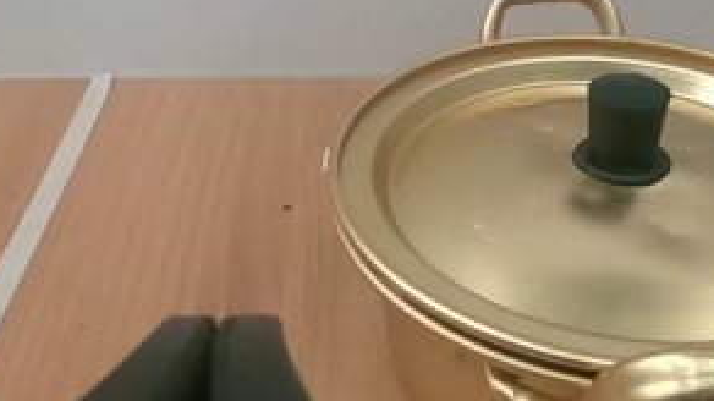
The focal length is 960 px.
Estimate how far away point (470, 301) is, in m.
0.237
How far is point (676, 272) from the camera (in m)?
0.241
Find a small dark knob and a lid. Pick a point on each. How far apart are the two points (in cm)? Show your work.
Small dark knob: pixel (624, 152), depth ~ 26.7 cm
Lid: pixel (588, 201), depth ~ 26.3 cm
Gap in the image plane ~ 1.8 cm
Depth gap = 26.7 - 26.3 = 0.4 cm
Distance = sqrt(gap in the image plane**2 + depth gap**2) = sqrt(1.8**2 + 0.4**2) = 1.8 cm
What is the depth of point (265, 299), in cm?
34.7
